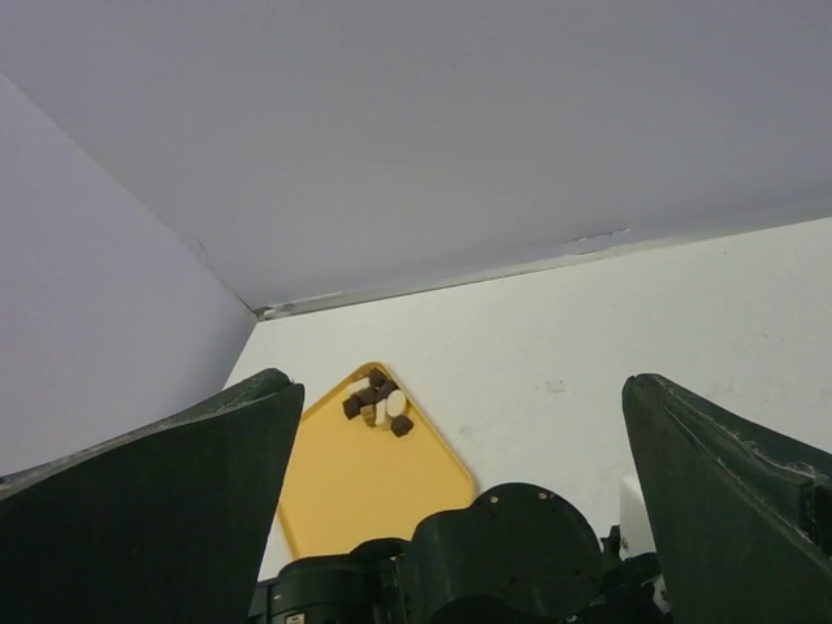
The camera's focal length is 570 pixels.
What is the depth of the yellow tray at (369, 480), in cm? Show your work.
True span ≈ 22.5 cm
Edge pixels: (283, 530), (431, 423)
Span in the image = √((431 - 283)² + (530 - 423)²) = 183 px
Distance from the camera = focal length · true span / span in the image = 570 · 22.5 / 183 = 70.1 cm
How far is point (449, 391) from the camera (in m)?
0.740
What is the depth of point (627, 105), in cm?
65.3
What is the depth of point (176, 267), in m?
0.965
